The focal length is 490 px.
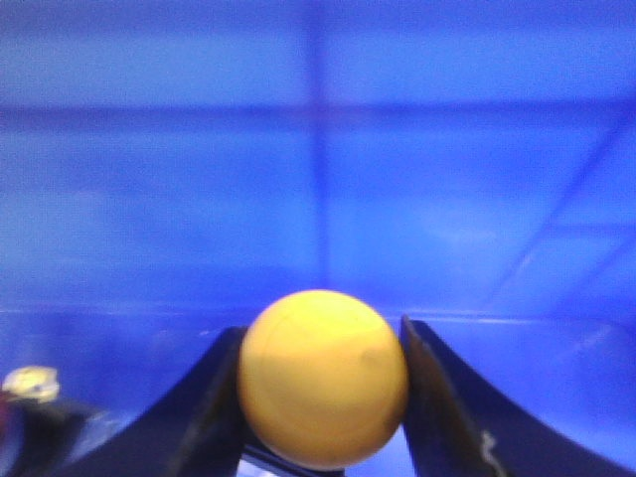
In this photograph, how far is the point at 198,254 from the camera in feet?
0.563

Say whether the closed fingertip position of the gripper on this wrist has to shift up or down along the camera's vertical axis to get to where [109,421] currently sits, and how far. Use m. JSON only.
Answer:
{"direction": "down", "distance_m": 0.044}

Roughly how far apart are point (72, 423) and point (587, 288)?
0.629ft

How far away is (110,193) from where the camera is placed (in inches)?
5.52

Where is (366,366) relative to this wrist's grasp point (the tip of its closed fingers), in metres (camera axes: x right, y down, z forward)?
(0.008, -0.003, -0.013)

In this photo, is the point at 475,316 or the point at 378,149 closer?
the point at 378,149

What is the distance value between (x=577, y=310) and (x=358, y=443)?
0.148 metres

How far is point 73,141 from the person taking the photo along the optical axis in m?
0.122

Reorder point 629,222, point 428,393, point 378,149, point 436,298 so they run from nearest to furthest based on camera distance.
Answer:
point 428,393 < point 378,149 < point 629,222 < point 436,298

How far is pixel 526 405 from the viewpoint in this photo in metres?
0.197

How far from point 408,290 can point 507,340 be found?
0.052m

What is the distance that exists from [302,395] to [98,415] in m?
0.122

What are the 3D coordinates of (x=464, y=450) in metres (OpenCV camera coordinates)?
(0.021, 0.032, 0.071)

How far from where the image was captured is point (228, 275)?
0.185 metres

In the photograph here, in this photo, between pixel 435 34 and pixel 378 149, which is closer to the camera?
pixel 435 34

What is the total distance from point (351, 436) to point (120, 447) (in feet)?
0.151

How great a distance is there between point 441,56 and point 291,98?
0.107ft

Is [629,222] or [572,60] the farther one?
[629,222]

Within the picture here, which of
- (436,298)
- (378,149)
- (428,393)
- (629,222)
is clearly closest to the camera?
(428,393)

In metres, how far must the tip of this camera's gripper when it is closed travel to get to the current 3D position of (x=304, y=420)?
0.021

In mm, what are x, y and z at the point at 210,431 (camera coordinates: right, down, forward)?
(-17, 33, 79)

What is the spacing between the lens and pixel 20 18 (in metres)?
0.093

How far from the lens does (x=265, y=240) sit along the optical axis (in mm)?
163

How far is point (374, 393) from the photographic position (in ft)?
0.330

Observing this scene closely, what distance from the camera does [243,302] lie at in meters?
0.207

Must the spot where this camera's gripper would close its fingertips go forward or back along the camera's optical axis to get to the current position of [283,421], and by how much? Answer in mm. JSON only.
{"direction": "back", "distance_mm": 19}

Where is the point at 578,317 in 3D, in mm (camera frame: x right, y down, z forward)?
(113, 39, 211)
